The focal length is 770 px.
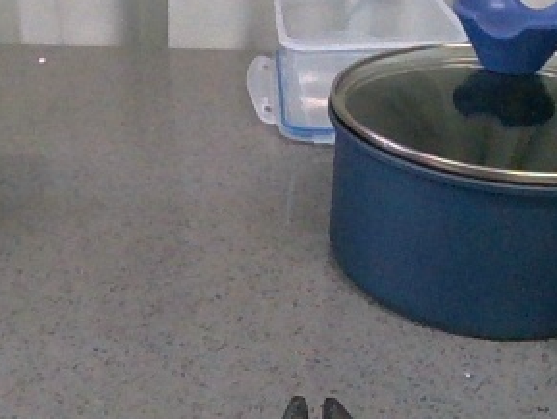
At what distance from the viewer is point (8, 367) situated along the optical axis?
0.334 metres

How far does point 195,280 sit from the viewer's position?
400 millimetres

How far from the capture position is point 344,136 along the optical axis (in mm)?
371

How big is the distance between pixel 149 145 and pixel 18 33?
0.999 ft

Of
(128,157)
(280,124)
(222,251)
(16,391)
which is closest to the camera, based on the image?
(16,391)

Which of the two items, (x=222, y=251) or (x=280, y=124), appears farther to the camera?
(x=280, y=124)

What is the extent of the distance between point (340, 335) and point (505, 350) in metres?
0.076

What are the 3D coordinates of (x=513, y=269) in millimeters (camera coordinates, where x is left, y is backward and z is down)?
(-102, -341, 26)

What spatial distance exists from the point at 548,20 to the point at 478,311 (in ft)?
0.439

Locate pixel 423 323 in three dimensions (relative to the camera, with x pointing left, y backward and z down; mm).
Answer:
(-69, -373, 55)

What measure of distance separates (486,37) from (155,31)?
0.474m

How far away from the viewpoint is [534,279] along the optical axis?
1.126 feet

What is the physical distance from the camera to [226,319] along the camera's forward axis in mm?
372

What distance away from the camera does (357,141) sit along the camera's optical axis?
355 millimetres

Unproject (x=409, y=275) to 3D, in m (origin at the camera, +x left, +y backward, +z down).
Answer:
(-0.061, -0.363, 0.031)

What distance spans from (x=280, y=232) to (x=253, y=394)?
0.453 feet

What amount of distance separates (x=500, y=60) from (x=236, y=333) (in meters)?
0.178

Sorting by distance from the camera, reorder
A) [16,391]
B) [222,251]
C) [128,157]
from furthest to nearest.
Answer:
1. [128,157]
2. [222,251]
3. [16,391]

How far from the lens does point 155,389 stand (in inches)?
12.86

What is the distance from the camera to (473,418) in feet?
1.050

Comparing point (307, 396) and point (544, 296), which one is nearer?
point (307, 396)

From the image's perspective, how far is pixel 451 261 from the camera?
347 mm

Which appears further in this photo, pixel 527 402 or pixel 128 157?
pixel 128 157
